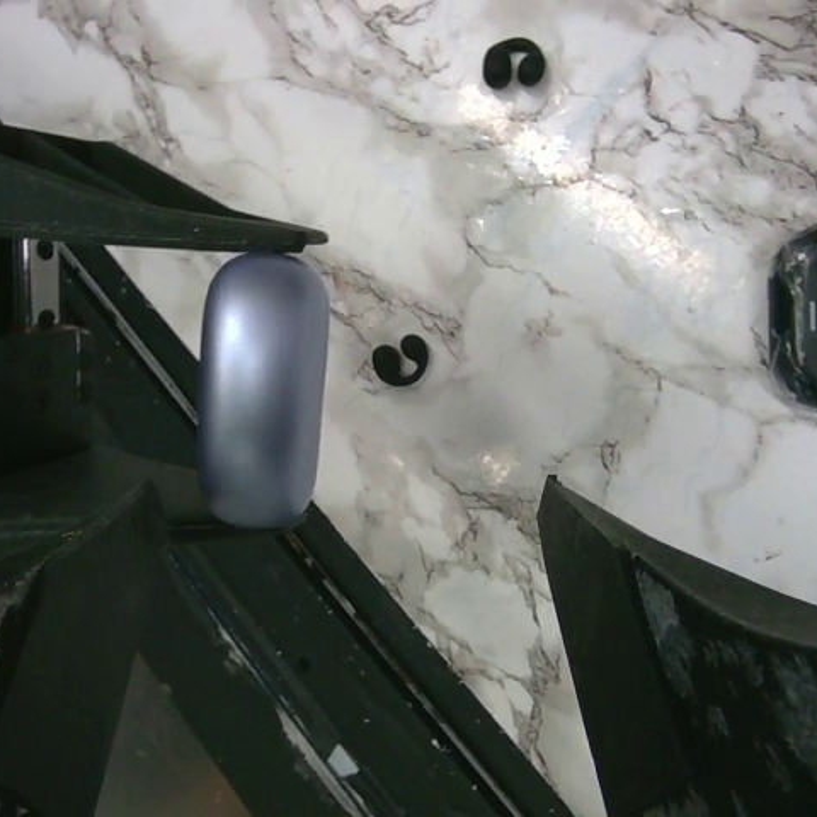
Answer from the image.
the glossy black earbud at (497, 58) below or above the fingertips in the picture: above
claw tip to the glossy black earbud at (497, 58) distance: 22.8cm
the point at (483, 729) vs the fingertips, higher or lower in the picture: lower
